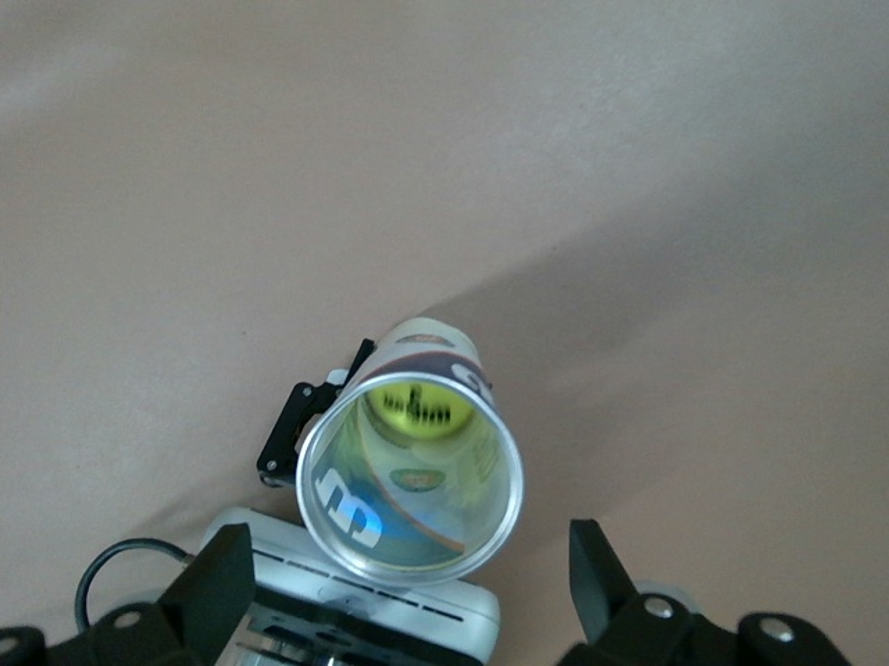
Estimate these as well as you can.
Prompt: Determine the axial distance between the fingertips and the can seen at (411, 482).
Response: 80 mm

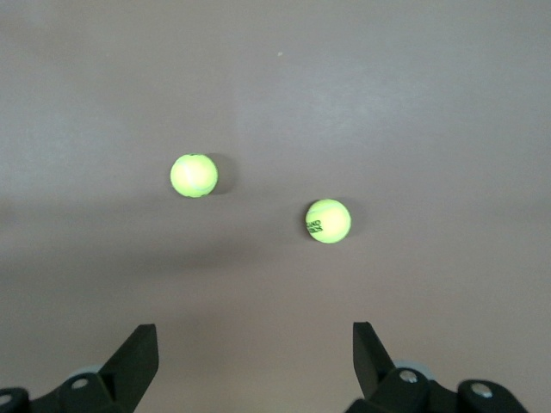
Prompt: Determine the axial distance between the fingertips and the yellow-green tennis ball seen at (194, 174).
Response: 322 mm

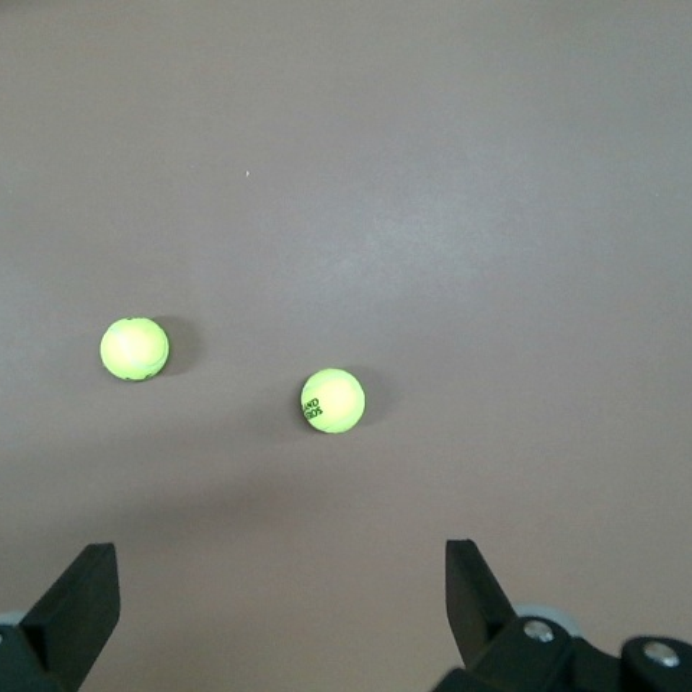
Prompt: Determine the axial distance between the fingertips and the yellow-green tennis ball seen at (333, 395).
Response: 400 mm

